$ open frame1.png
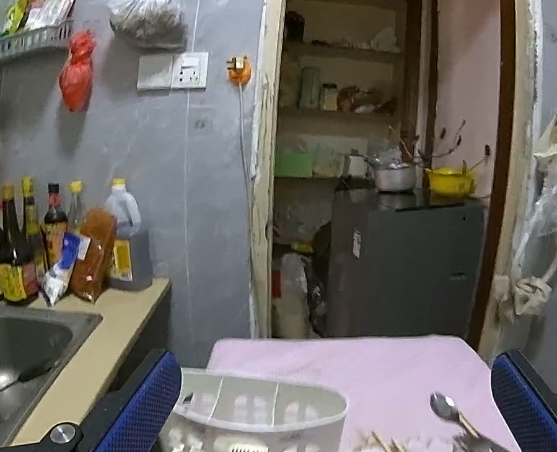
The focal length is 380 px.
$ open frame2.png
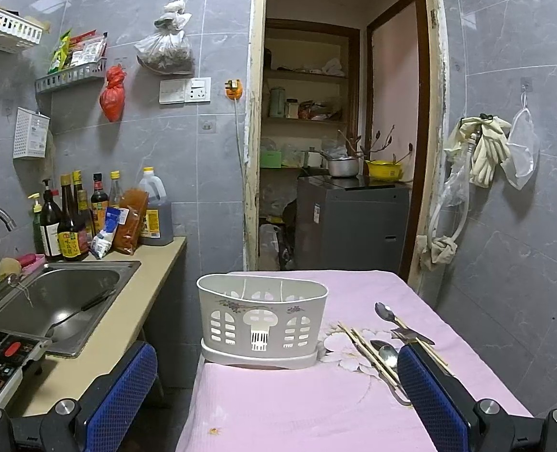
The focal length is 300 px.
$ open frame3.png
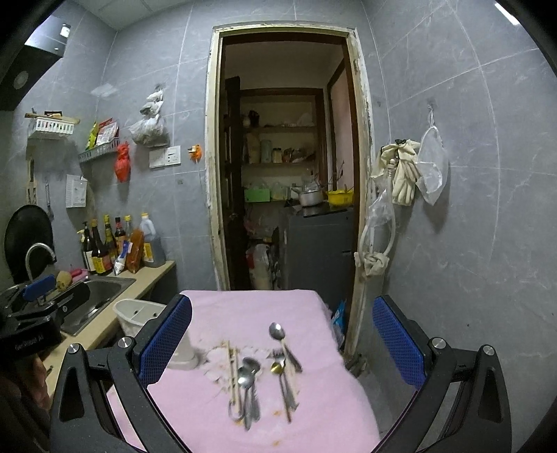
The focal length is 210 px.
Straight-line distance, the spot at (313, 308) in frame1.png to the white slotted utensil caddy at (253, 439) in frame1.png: 1.7 m.
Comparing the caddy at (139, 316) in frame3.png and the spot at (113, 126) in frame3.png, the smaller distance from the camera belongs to the caddy at (139, 316) in frame3.png.
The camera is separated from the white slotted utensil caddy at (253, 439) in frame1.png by 0.3 m.
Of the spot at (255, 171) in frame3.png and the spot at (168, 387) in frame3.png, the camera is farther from the spot at (255, 171) in frame3.png.
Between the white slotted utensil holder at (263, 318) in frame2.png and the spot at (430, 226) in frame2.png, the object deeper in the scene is the spot at (430, 226) in frame2.png.
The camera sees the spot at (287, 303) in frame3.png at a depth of 0.6 m.
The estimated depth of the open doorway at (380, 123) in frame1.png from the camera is 2.2 m.
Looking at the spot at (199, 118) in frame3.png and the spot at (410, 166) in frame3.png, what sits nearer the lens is the spot at (410, 166) in frame3.png.
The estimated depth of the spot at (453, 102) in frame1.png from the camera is 1.7 m.
